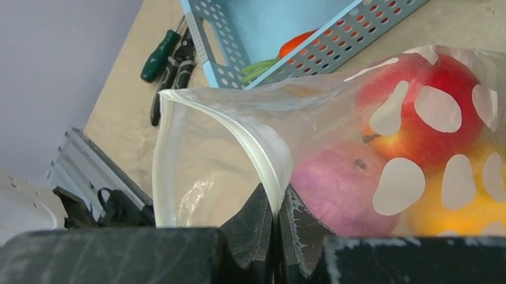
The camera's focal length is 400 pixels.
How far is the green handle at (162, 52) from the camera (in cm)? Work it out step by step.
Actual span ≈ 8.6 cm
Edge pixels: (145, 81), (175, 31)
Apparent span = √((175 - 145)² + (81 - 31)²) = 58 px
Depth = focal length × actual span / apparent span = 400 × 8.6 / 58 = 59.3 cm
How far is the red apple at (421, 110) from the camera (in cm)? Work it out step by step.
Actual span ≈ 5.4 cm
Edge pixels: (390, 65), (452, 155)
Apparent span = √((452 - 390)² + (155 - 65)²) = 109 px
Depth = focal length × actual span / apparent span = 400 × 5.4 / 109 = 19.8 cm
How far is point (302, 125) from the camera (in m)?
0.15
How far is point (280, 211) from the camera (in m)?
0.11
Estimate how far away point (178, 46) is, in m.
0.60
